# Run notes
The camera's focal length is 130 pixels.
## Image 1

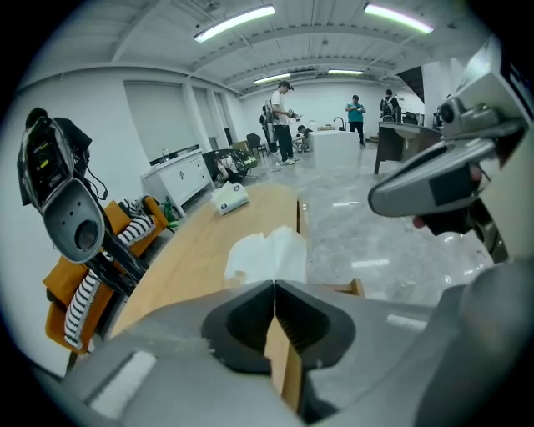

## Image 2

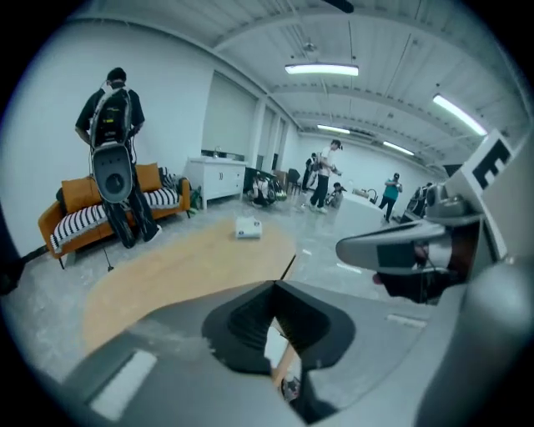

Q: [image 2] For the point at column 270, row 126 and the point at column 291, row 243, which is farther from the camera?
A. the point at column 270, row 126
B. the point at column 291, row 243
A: A
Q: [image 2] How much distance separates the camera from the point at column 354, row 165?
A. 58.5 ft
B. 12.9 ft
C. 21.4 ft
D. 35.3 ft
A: B
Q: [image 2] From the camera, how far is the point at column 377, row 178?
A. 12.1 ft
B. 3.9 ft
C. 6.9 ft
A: A
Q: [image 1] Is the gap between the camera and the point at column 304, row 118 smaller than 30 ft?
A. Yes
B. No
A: A
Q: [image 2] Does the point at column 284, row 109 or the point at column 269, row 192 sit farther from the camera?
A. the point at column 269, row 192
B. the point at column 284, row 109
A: B
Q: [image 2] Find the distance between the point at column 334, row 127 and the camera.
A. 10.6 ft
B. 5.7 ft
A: A
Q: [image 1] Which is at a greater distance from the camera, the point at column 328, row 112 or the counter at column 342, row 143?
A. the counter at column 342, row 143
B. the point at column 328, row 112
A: B
